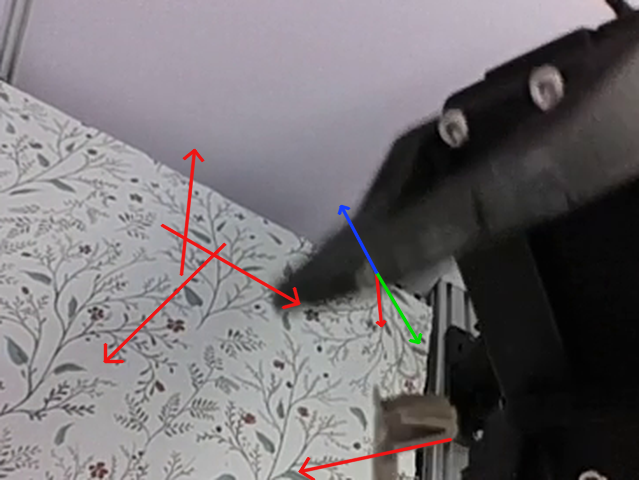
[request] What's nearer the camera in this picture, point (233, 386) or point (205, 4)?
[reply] point (233, 386)
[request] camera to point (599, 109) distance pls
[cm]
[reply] 7.9
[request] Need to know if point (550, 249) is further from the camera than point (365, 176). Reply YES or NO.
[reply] NO
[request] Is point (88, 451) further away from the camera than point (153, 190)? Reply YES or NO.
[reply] NO
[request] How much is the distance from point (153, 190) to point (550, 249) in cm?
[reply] 64.8
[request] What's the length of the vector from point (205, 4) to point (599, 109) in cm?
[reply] 74.1
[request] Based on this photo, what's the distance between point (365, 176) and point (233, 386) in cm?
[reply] 37.6
